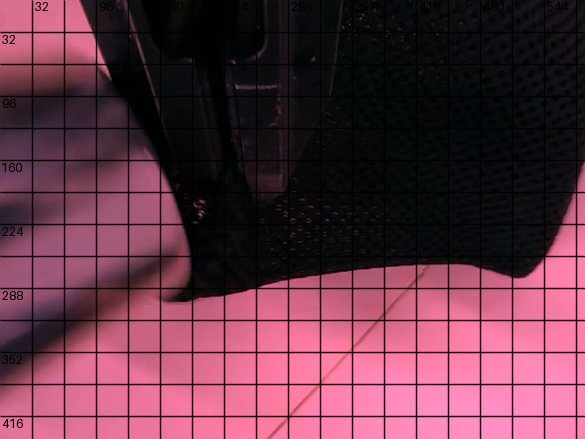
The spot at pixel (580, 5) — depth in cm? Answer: 12.8 cm
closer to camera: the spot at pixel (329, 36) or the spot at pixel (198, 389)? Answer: the spot at pixel (329, 36)
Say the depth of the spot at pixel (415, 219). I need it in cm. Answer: 13.9 cm
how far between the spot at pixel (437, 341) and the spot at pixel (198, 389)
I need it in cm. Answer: 11.0 cm
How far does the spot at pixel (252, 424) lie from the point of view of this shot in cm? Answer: 20.4 cm
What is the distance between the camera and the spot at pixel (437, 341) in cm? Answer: 18.8 cm
